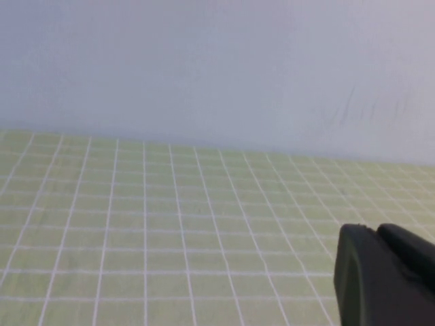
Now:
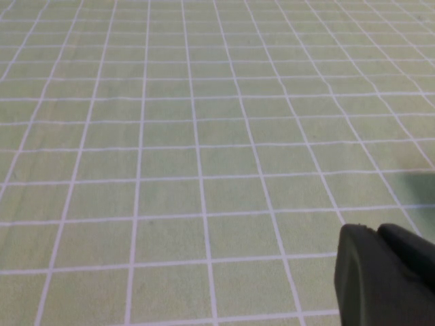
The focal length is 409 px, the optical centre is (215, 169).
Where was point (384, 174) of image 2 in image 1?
out of view
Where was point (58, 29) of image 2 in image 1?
[29, 189]
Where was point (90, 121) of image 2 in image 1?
[50, 298]
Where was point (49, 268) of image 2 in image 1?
out of view
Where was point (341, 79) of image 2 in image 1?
[275, 255]
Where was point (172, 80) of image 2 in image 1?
[129, 251]
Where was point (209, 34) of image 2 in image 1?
[165, 200]
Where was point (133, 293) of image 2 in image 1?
out of view
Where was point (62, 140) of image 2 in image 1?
[22, 319]
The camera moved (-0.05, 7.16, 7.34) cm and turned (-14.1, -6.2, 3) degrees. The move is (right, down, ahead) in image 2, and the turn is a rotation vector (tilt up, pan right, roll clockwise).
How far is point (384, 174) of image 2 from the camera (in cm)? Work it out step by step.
Match in image 1: out of view, so can't triangulate
Estimated depth ~ 32.4 cm
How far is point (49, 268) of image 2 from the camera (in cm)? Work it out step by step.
Match in image 1: out of view, so can't triangulate
Estimated depth ~ 24.9 cm
